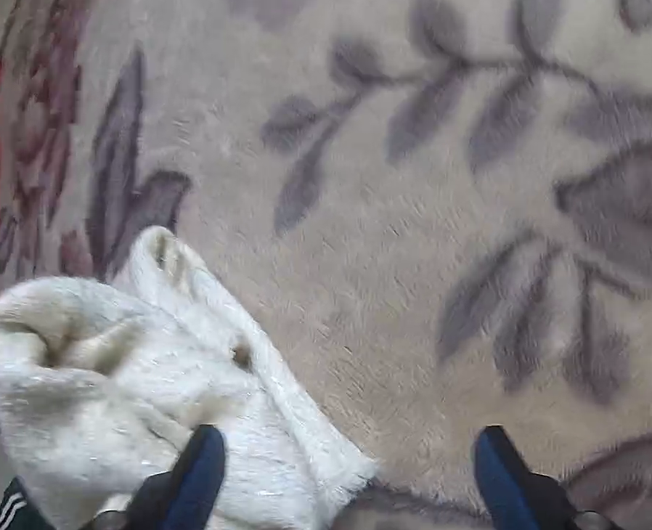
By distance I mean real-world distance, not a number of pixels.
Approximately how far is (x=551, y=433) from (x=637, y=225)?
81 millimetres

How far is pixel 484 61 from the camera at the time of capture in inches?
6.11

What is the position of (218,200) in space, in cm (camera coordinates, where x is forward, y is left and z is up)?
(27.4, 6.7, 4.1)

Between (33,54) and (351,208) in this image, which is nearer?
(351,208)

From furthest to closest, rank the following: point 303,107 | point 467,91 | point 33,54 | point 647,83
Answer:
point 33,54, point 303,107, point 467,91, point 647,83

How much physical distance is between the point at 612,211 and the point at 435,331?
85mm

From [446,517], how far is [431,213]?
0.133 metres

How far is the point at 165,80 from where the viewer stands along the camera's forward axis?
324 millimetres

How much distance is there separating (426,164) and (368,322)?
0.242ft

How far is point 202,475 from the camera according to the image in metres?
0.093

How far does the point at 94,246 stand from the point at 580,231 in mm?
443

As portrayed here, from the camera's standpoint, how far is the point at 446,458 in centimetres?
17.2

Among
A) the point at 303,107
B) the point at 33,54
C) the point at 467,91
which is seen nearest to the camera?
the point at 467,91

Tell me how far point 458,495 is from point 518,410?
49mm

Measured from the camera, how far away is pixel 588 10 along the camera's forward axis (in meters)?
0.123

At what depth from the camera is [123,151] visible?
37.7 cm

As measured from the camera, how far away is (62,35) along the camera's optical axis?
0.524 m

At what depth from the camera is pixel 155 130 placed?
1.092ft

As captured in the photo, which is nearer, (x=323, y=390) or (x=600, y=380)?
(x=600, y=380)

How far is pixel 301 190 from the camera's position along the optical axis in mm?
226

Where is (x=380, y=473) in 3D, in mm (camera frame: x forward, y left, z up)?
(192, -25, -97)

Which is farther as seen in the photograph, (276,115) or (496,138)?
(276,115)

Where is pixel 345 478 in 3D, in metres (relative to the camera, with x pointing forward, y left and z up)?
(0.188, -0.008, -0.097)
